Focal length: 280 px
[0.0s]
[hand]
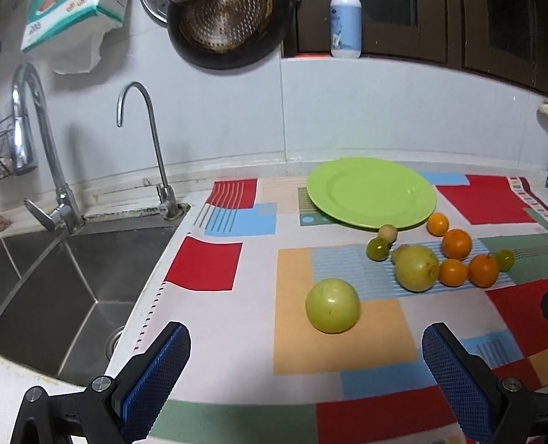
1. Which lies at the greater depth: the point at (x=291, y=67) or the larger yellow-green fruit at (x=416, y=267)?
the point at (x=291, y=67)
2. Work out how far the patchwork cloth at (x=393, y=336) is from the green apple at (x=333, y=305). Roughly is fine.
7 centimeters
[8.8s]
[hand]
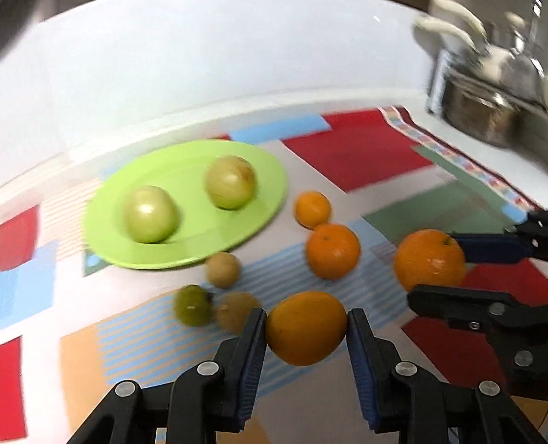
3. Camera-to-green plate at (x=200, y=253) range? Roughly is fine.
21 centimeters
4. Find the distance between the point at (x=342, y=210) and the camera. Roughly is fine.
28 centimeters
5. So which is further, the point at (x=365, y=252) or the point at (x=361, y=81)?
the point at (x=361, y=81)
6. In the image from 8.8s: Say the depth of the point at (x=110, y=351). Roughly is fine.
16 centimeters
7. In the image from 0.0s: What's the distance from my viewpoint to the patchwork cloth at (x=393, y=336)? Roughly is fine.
23 centimeters
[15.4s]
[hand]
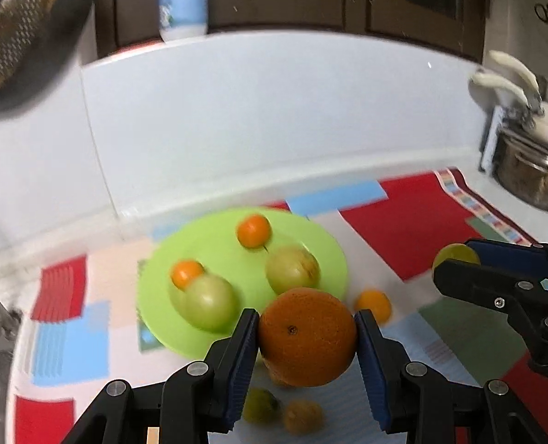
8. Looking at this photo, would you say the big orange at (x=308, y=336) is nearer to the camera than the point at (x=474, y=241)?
yes
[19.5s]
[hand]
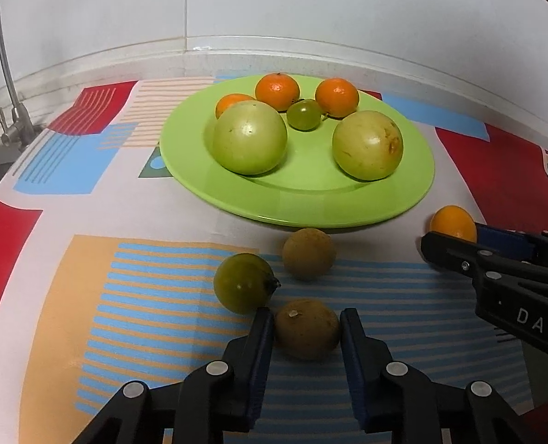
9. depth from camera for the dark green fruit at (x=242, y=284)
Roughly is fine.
12 centimeters
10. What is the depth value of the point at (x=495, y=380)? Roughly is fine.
10 centimeters
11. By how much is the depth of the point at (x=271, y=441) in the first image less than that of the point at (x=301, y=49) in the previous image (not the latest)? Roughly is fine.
16 centimeters
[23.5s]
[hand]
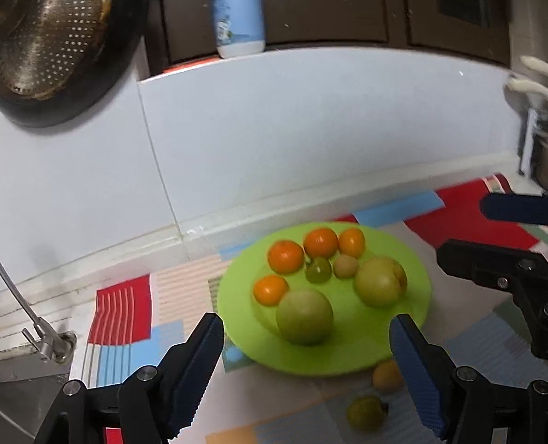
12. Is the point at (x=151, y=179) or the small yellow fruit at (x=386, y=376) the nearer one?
the small yellow fruit at (x=386, y=376)
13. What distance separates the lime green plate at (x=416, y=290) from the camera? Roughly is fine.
25 centimeters
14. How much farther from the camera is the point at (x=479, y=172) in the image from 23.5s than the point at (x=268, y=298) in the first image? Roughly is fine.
15 centimeters
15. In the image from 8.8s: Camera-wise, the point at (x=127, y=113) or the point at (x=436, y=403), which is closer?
the point at (x=436, y=403)
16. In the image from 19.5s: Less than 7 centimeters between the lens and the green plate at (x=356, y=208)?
no
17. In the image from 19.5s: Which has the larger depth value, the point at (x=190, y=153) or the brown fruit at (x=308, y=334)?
the point at (x=190, y=153)
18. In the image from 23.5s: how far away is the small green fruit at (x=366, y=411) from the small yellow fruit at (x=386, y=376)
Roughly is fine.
3 centimeters
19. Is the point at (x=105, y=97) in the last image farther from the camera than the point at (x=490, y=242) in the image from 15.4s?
yes
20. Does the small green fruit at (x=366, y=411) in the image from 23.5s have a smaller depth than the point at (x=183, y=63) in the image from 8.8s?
yes
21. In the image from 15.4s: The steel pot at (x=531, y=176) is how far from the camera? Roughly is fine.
38 centimeters
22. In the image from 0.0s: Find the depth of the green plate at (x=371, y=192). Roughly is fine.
47 centimeters
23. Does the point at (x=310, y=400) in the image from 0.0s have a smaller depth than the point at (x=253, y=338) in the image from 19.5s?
no
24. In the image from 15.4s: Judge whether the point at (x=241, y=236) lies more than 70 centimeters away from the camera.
no
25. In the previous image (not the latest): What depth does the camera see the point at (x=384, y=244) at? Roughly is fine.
17 centimeters
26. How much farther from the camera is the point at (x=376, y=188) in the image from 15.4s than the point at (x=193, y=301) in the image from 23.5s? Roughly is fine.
11 centimeters
